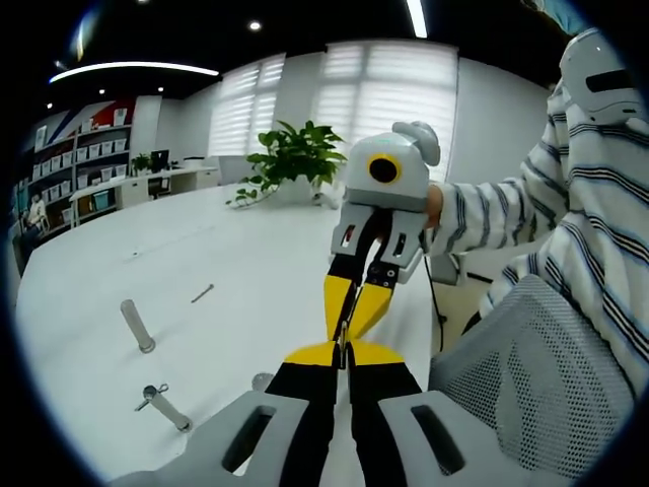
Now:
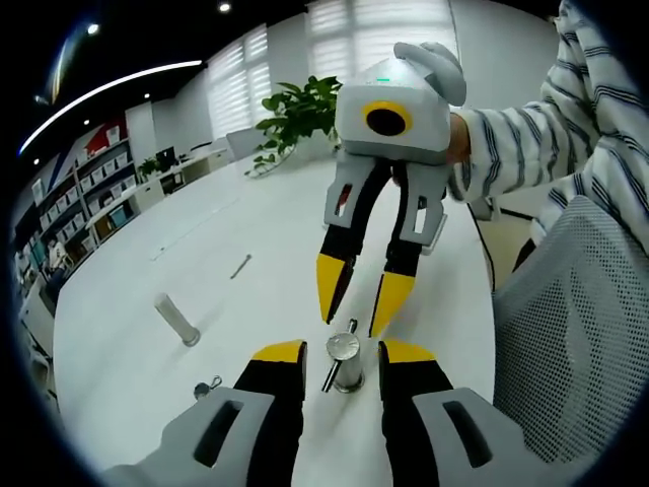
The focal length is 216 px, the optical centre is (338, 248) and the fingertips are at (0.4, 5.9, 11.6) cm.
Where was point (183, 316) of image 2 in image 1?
[143, 325]
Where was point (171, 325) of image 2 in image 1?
[132, 329]
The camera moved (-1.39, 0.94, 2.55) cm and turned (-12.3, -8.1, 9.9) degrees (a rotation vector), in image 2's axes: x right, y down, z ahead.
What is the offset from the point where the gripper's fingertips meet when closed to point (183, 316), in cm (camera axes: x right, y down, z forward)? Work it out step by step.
Match in image 1: (143, 325)
Lens distortion: too large to triangulate
Depth by eye: about 17.7 cm
Right of the camera: about -16.6 cm
Down from the camera: about 7.3 cm
Offset = (right, down, depth) - fingertips = (-16.6, 7.3, 17.7) - (0.4, 5.9, 11.6) = (-17.0, 1.4, 6.1) cm
Would closing now pinch that exact spot? no
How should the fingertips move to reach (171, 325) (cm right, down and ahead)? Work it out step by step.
Match in image 1: (132, 329)
Lens distortion: too large to triangulate
Depth by eye: about 16.0 cm
Right of the camera: about -17.1 cm
Down from the camera: about 7.8 cm
Offset = (right, down, depth) - fingertips = (-17.1, 7.8, 16.0) - (0.4, 5.9, 11.6) = (-17.5, 1.9, 4.4) cm
Would closing now pinch that exact spot? no
